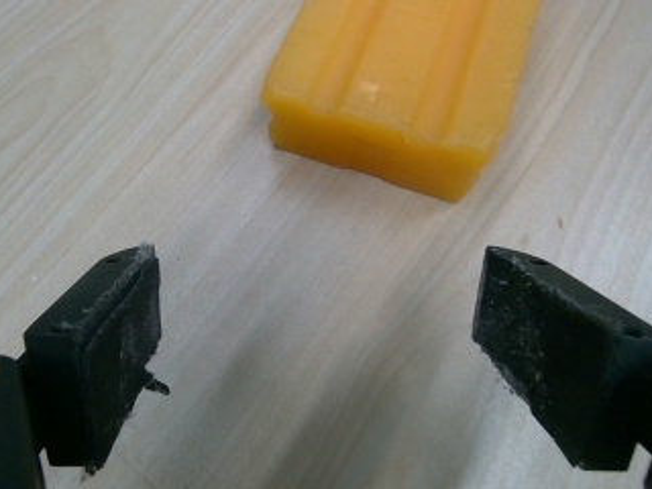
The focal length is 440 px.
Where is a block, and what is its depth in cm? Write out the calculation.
Location: (402, 86)
Endpoints: (284, 45), (513, 106)
Size in the image = sqrt((513 - 284)^2 + (106 - 45)^2) = 237 px
True size ≈ 6.9 cm
Distance = focal length * true size / size in the image = 440 * 6.9 / 237 = 12.8 cm
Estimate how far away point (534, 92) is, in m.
0.159
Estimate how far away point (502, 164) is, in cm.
15.0
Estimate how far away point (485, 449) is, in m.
0.121
